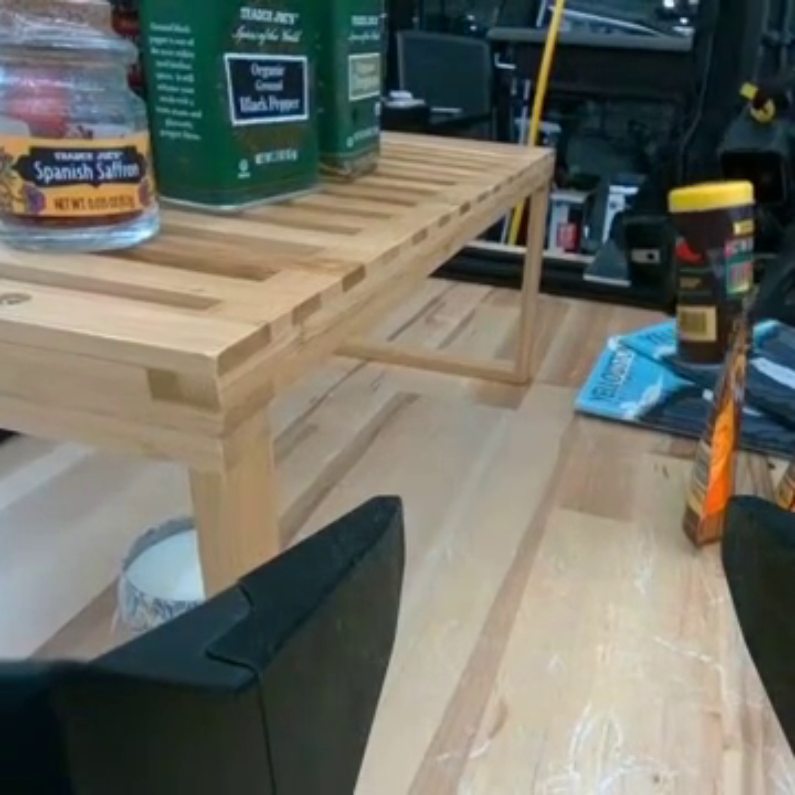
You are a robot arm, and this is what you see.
Operator: The small saffron jar at (62, 133): how far in front of the fingers, along the direction the hand points? No need to be exact. Use a full sentence.
Robot: Moving straight along its axis, the tool tip reaches the level of the small saffron jar at (62, 133) after 9 centimetres.
Operator: What's the sideways correction so the jaws line up with the small saffron jar at (62, 133)? No need to be exact. Use a full sentence.
Robot: To be in line with the small saffron jar at (62, 133), the fingertips should slide 11 centimetres left.
Operator: From the hand camera, give the small saffron jar at (62, 133)'s vertical offset from the gripper centerline. No need to be exact. Use a full sentence.
Robot: Measured in the wrist cam image, the small saffron jar at (62, 133)'s vertical distance from the end effector's aim line is 6 centimetres up.
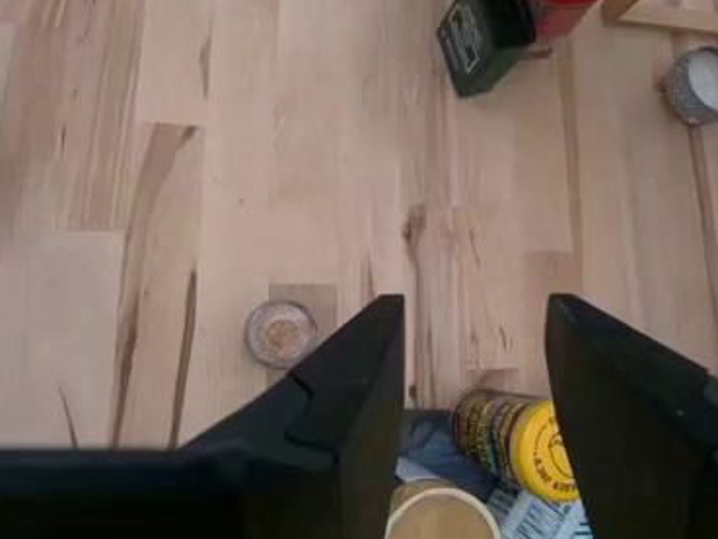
Operator: The yellow-capped jar at (506, 442): how far in front of the fingers, along the direction the hand points? No need to be exact. Use a full sentence.
Robot: Moving straight along its axis, the tool tip reaches the level of the yellow-capped jar at (506, 442) after 17 centimetres.
Operator: What's the sideways correction so the jaws line up with the yellow-capped jar at (506, 442)? No need to be exact. Use a full sentence.
Robot: To be in line with the yellow-capped jar at (506, 442), the fingertips should slide 3 centimetres right.
Operator: From the hand camera, give the yellow-capped jar at (506, 442)'s vertical offset from the gripper centerline. No need to be exact. Use a full sentence.
Robot: Measured in the wrist cam image, the yellow-capped jar at (506, 442)'s vertical distance from the end effector's aim line is 17 centimetres down.
